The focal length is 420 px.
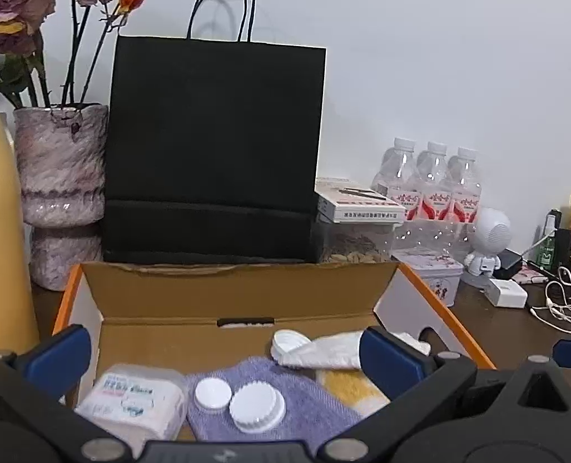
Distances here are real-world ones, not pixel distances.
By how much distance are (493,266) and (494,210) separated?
101 mm

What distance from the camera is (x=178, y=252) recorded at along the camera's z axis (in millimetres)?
497

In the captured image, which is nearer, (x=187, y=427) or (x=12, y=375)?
(x=12, y=375)

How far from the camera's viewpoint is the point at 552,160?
2.335ft

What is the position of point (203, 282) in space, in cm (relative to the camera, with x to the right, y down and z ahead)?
(-7.6, 4.8, 38.0)

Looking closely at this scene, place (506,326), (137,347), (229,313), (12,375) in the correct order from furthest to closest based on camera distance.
(506,326), (229,313), (137,347), (12,375)

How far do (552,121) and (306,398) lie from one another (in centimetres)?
74.6

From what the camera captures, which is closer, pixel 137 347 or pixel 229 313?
pixel 137 347

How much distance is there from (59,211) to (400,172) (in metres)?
0.483

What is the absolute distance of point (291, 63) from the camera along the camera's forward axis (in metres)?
0.453

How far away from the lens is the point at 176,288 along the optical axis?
0.375m

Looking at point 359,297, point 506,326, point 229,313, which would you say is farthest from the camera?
point 506,326

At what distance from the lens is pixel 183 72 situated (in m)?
0.443

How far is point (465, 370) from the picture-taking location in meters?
0.090

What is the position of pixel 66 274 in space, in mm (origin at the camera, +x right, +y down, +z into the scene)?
(-277, 56, 472)

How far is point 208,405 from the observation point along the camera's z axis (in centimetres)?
28.9

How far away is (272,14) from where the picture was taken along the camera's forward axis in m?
0.534

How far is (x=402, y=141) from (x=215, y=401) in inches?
18.24

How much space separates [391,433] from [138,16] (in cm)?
58.7

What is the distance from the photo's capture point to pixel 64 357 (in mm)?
107

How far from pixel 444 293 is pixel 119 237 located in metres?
0.455

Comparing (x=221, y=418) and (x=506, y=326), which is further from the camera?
(x=506, y=326)

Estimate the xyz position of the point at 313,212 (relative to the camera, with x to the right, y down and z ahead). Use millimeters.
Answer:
(35, -23, 508)
